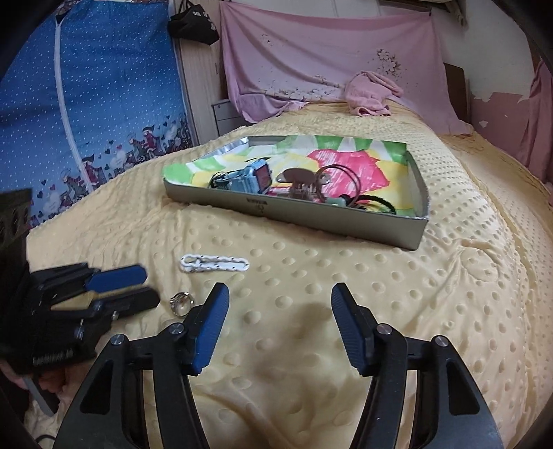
Point to a crumpled pink towel, then give the depth in millimeters.
=> (372, 92), 883 mm
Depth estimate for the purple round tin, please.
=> I can't tell, because I don't see any purple round tin.
Based on this photo, what's the distance between the spot at pixel (293, 331) and the spot at pixel (420, 112)?
=> Straight-line distance, the spot at pixel (293, 331) to the spot at pixel (420, 112): 1458 mm.
